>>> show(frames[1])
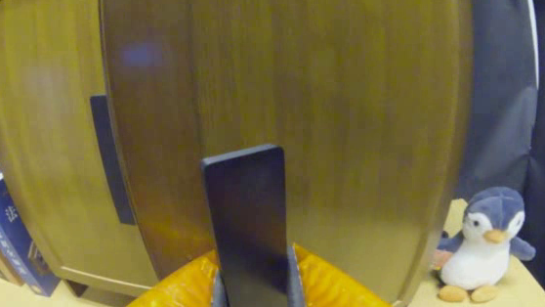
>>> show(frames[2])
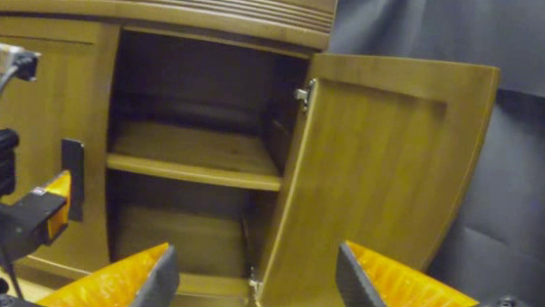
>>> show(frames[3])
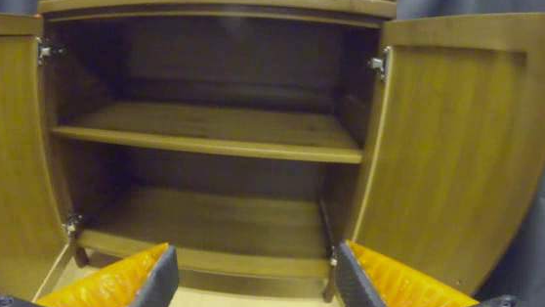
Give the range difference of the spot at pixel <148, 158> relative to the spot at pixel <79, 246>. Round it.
~10 inches
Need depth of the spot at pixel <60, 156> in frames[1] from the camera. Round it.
~3 inches
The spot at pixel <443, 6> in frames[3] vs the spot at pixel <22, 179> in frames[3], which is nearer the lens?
the spot at pixel <22, 179> in frames[3]
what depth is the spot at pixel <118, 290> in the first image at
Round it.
~4 inches
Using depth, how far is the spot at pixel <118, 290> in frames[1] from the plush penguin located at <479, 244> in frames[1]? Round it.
~6 inches
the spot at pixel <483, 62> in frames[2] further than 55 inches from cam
no
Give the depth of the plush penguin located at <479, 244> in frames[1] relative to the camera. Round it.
~4 inches
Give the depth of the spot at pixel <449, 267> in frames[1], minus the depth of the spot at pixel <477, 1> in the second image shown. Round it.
-18 inches
